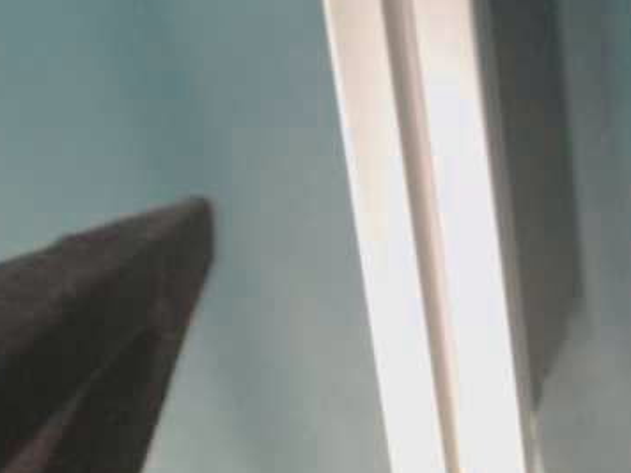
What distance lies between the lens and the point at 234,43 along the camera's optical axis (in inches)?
11.11

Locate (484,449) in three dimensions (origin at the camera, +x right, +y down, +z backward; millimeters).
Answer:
(40, 51, -276)

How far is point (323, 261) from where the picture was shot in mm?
300

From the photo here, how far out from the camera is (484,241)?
10.03 inches

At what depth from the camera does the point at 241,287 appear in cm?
30.5

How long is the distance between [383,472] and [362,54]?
0.428 ft

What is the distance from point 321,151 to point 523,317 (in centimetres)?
6.8

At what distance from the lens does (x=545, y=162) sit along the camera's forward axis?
0.282 m

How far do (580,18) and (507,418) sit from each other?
9.6 centimetres

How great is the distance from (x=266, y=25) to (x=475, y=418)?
0.350ft

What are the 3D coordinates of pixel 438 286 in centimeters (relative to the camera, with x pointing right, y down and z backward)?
(2.8, 1.1, -26.4)

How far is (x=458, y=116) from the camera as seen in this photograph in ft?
0.801

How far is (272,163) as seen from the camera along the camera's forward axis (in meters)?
0.291

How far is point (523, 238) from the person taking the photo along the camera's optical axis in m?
0.290
